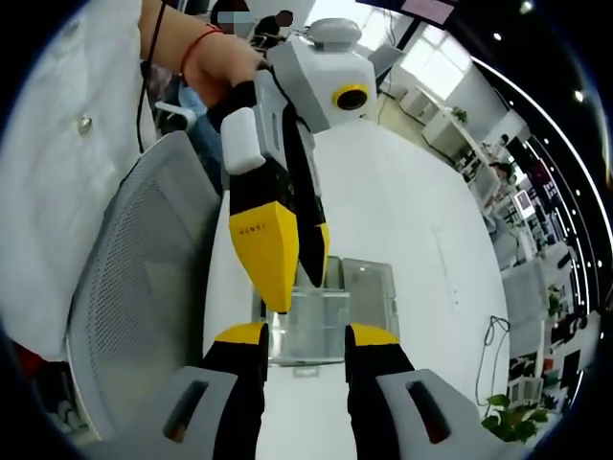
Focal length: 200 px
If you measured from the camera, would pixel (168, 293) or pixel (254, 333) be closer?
Pixel (254, 333) is closer to the camera.
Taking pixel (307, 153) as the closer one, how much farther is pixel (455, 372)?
Roughly 16.9 centimeters farther from the camera.
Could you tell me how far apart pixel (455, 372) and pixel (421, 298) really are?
It's about 25.8 centimeters.
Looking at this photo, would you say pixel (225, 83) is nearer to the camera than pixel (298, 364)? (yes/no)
yes
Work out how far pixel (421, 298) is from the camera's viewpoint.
Estimated at 39.0 centimeters.
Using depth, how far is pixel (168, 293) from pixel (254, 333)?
Somewhere around 20.5 centimeters.
